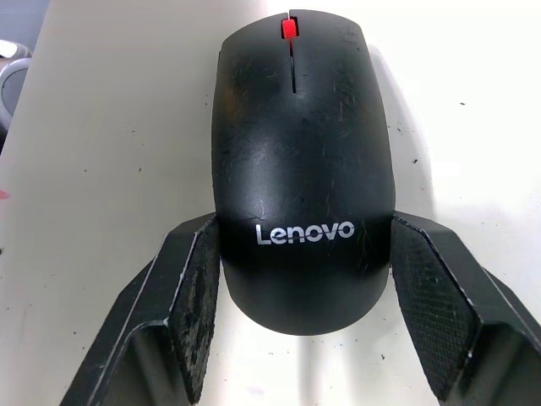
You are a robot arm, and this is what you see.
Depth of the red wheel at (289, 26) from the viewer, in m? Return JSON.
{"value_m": 0.106}
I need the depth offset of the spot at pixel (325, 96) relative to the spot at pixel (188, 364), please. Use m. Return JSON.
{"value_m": 0.032}
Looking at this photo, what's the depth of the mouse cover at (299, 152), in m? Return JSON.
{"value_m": 0.089}
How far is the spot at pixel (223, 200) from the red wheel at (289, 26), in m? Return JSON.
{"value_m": 0.060}
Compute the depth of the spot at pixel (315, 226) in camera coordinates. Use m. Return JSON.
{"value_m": 0.085}
